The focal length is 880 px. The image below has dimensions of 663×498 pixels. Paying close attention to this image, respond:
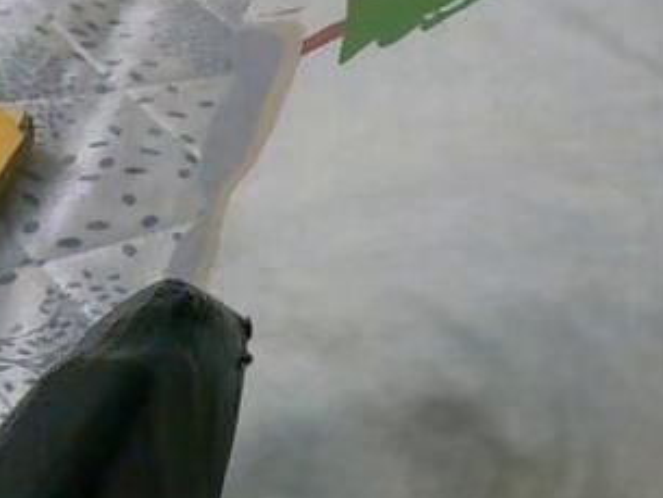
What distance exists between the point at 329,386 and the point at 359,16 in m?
0.124

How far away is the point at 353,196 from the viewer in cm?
22.4

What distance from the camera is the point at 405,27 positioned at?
258mm

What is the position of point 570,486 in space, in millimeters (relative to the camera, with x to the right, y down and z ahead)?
(53, 53, 189)

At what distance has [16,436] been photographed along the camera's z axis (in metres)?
0.070

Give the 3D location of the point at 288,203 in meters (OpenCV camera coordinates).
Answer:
(-0.011, -0.011, 0.233)

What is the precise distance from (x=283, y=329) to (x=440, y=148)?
59mm

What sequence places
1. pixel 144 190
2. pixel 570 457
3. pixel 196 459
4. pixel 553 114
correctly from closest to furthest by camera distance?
pixel 196 459 < pixel 570 457 < pixel 553 114 < pixel 144 190

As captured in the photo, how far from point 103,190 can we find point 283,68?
0.459 feet

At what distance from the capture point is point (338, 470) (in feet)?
0.666

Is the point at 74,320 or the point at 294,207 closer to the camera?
the point at 294,207

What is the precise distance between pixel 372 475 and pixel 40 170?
0.248 metres

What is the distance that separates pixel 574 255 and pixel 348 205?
0.190 ft

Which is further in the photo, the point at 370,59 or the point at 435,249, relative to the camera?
the point at 370,59

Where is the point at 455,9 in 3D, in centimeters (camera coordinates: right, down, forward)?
(3.6, -6.8, 25.5)

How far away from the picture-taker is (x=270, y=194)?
237 mm

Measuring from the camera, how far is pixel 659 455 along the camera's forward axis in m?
0.185

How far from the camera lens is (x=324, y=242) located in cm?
22.0

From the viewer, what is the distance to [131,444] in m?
0.071

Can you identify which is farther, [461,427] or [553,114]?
[553,114]

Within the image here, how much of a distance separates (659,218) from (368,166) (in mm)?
74

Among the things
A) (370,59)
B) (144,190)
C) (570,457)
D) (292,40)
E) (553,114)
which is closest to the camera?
(570,457)

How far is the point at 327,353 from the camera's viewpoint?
0.678 feet
